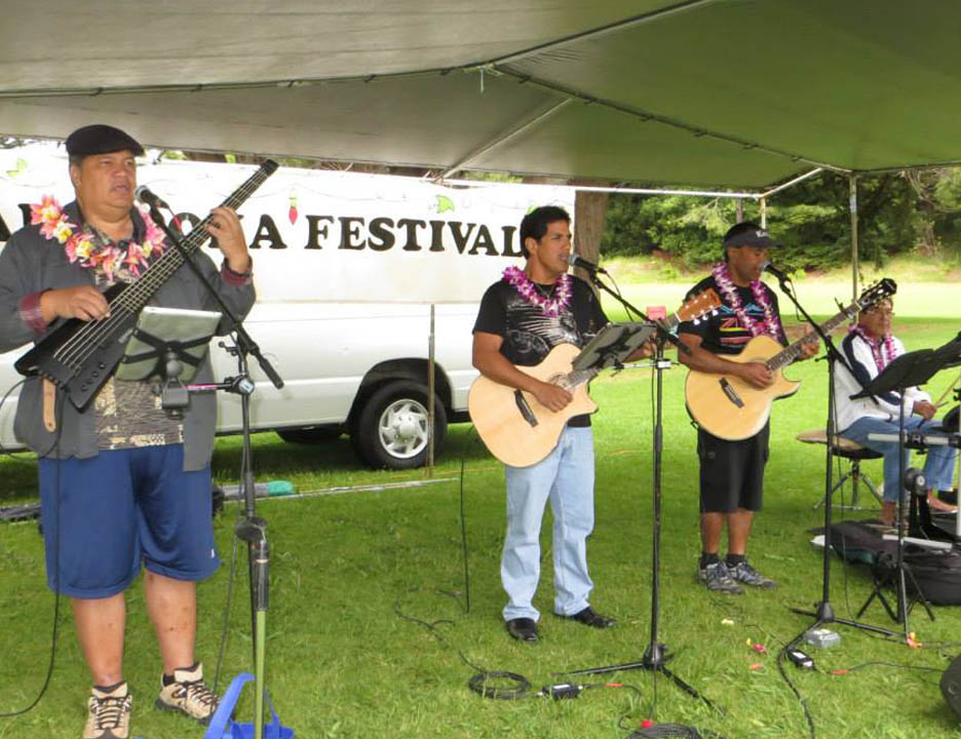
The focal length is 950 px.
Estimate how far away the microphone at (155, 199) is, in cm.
261.1
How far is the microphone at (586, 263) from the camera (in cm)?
370.5
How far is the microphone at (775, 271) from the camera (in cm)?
463.3
